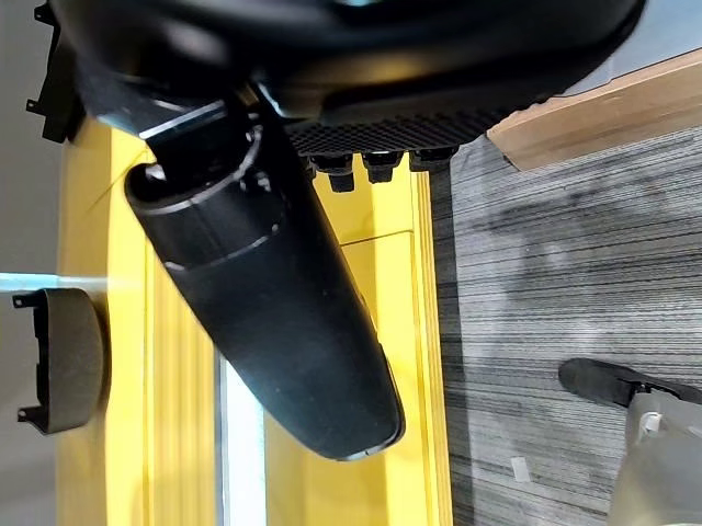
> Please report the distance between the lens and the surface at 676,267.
roughly 0.479 m
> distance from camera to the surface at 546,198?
roughly 0.591 m
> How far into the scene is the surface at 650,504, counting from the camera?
roughly 0.202 m
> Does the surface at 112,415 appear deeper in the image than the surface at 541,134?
no
